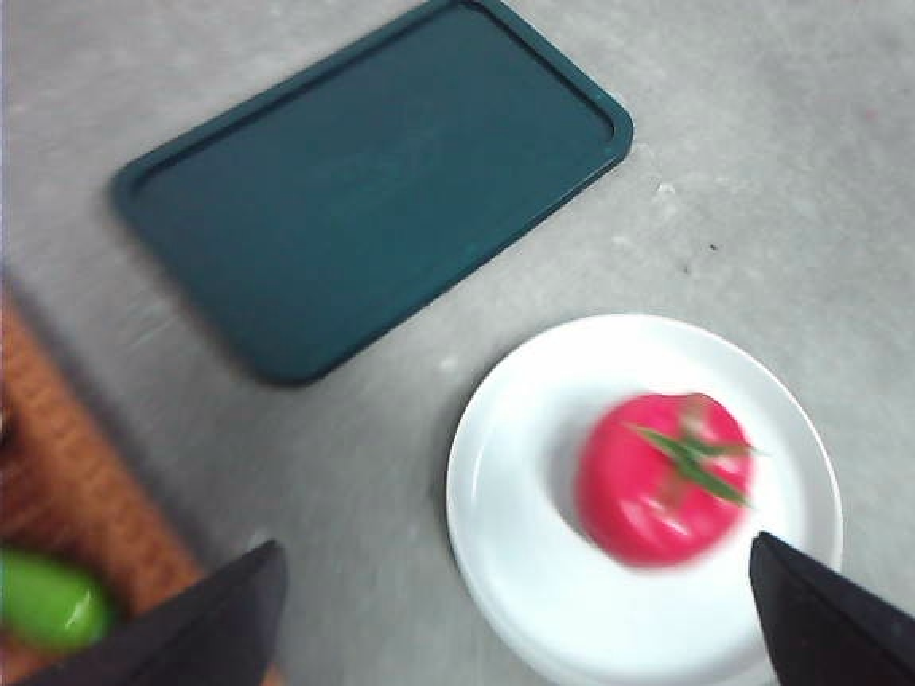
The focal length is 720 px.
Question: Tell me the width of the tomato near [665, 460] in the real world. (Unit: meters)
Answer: 0.073 m

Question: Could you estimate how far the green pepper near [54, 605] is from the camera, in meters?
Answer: 0.271 m

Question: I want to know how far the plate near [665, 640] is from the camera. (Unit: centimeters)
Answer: 32.8 cm

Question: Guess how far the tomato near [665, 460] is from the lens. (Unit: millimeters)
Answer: 297 mm

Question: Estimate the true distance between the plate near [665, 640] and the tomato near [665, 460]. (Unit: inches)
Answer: 3.5 in

